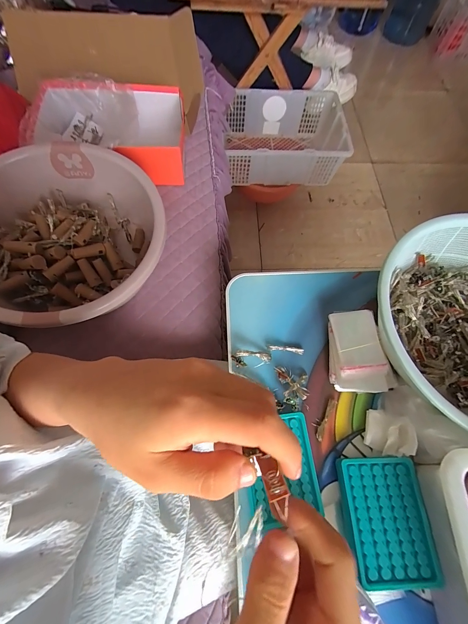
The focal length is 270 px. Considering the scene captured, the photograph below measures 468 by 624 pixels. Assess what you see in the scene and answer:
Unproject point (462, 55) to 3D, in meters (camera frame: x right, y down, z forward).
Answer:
(1.181, -1.329, 1.376)

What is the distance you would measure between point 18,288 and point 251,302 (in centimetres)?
39.0

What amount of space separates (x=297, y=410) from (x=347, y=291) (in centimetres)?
22.5

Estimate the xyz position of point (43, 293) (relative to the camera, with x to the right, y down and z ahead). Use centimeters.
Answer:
(-32.3, -3.1, 44.9)

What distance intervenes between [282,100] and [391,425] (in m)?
1.122

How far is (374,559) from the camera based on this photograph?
1.031 feet

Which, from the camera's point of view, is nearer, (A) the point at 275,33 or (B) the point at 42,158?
(B) the point at 42,158

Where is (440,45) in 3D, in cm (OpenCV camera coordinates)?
(106.1, -136.8, 136.3)

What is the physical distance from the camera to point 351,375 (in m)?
0.387

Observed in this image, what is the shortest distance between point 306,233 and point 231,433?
1.117 m

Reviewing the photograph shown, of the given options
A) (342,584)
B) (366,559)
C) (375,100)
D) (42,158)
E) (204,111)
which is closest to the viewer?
(342,584)

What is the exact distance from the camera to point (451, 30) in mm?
1318

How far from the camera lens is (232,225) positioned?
112.0 centimetres

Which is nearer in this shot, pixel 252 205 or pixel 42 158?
pixel 42 158

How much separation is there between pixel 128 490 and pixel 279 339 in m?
0.297

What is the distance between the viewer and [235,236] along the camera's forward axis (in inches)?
44.26

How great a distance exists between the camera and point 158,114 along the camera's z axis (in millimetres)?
634

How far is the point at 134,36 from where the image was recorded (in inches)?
27.12

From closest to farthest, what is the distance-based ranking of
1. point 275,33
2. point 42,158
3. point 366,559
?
point 366,559 → point 42,158 → point 275,33

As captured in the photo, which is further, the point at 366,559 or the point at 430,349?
the point at 430,349

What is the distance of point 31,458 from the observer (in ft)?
0.697

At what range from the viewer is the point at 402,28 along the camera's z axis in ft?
4.701

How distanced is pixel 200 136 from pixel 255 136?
50.9cm
